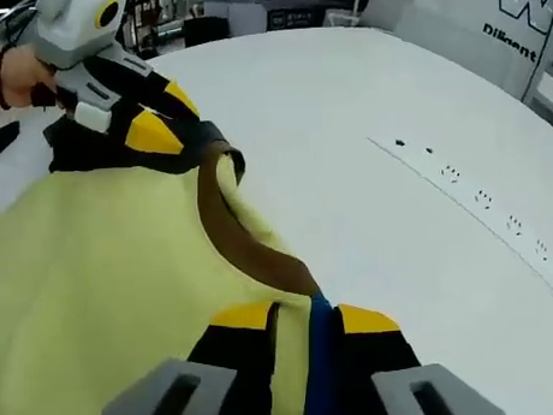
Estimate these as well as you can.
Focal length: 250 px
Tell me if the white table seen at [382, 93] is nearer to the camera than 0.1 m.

No.

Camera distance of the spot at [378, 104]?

Looking through the camera, the spot at [378, 104] is about 0.279 m away.

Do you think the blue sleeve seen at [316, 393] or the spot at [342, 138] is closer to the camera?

Of the spot at [342, 138] and the blue sleeve seen at [316, 393], the one nearer the lens is the blue sleeve seen at [316, 393].

